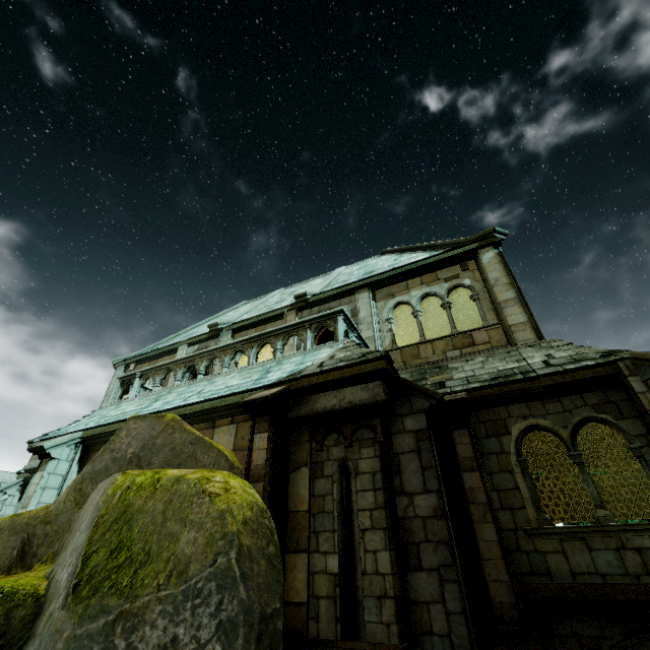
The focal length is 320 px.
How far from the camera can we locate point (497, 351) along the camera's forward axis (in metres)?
8.76

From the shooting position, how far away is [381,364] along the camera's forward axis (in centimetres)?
628

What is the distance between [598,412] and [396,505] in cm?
448

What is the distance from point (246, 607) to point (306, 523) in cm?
353

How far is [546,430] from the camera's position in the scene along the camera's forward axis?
670 centimetres

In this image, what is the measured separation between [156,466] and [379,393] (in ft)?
12.7

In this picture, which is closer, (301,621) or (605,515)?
(301,621)

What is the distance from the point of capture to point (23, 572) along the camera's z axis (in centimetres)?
377

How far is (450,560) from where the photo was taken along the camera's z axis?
15.9ft

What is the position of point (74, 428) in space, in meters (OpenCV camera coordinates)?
(-7.79, 3.21, 10.12)

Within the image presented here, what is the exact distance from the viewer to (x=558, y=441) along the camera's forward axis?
6.59 metres

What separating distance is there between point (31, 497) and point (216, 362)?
6869mm

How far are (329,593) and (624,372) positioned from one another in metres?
6.69

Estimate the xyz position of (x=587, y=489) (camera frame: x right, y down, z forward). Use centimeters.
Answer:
(483, 302, 598)

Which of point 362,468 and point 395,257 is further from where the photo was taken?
point 395,257

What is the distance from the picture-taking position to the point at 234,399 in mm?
7480

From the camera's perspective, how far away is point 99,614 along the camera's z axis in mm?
2260

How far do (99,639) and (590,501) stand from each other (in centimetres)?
745

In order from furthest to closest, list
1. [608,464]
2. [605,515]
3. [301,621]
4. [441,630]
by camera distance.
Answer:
[608,464]
[605,515]
[301,621]
[441,630]

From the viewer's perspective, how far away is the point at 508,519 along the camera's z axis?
6.17m

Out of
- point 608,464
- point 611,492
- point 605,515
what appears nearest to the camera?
point 605,515

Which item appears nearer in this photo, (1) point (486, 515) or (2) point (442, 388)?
(1) point (486, 515)

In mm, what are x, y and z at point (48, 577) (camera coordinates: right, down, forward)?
(-2506, 2286, 2943)
